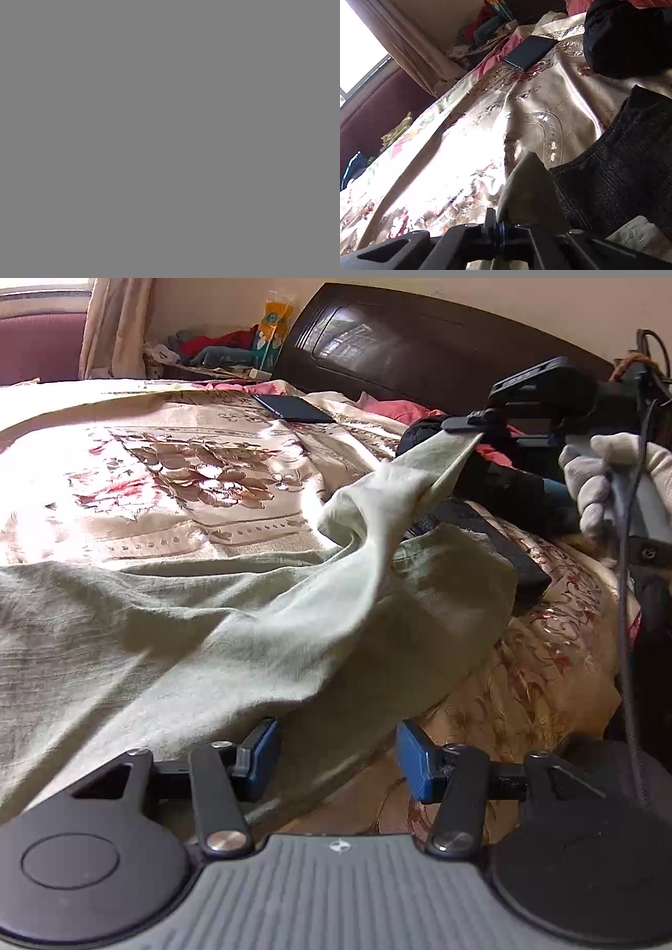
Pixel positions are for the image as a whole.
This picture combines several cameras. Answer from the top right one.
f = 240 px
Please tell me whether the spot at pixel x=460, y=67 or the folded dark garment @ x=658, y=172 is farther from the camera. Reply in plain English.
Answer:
Depth comparison of the spot at pixel x=460, y=67 and the folded dark garment @ x=658, y=172: the farther is the spot at pixel x=460, y=67.
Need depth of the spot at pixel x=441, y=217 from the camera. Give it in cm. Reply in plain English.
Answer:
Seen from the camera, the spot at pixel x=441, y=217 lies at a depth of 40.9 cm.
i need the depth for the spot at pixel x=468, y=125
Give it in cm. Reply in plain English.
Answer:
The z-distance from the camera to the spot at pixel x=468, y=125 is 63.6 cm.
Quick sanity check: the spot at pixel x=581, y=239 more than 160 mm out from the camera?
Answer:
No
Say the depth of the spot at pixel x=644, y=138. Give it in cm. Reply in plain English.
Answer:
In camera coordinates, the spot at pixel x=644, y=138 has a depth of 25.4 cm.
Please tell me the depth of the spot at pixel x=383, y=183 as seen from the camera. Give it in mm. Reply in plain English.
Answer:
The distance between the lens and the spot at pixel x=383, y=183 is 753 mm.
